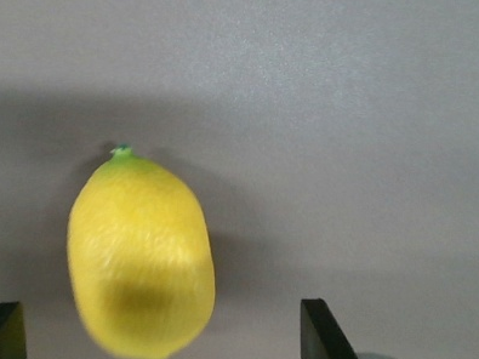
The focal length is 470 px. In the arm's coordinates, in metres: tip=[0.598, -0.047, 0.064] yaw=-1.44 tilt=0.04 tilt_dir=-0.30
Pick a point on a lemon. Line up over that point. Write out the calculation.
Lemon: pixel (138, 244)
Where the gripper would land: (165, 289)
Error right in the image ≈ -0.010 m
Error up in the image ≈ 0.016 m
Image right, in the arm's axes = (cos(yaw), sin(yaw)) = (cos(-1.44), sin(-1.44)) = (0.130, -0.991)
Image up, in the arm's axes = (-sin(yaw), cos(yaw)) = (0.991, 0.130)
Move = error right · image right + error up · image up = -0.010 · (0.130, -0.991) + 0.016 · (0.991, 0.130) = (0.015, 0.012) m
Target = tip + move = (0.598, -0.047) + (0.015, 0.012) = (0.613, -0.035) m
Distance to move = √(0.015² + 0.012²) = 0.019 m
Lined up to begin with (within 0.02 m)? 0.019 < 0.02, so yes
